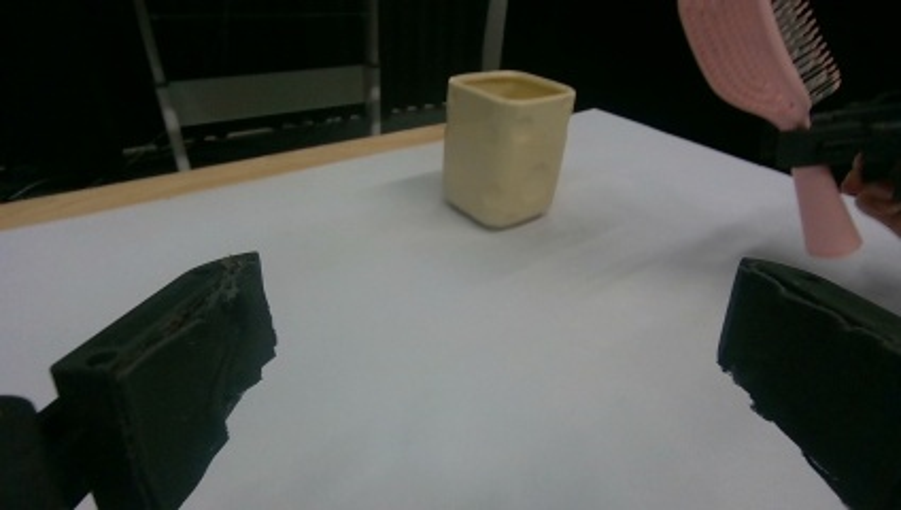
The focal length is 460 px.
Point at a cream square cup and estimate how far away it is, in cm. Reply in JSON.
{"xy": [508, 105], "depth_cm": 32.8}
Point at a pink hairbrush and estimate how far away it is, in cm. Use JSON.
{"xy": [755, 41], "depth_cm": 24.9}
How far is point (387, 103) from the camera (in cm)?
239.1
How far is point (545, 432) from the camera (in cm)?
23.3
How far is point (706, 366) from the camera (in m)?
0.28
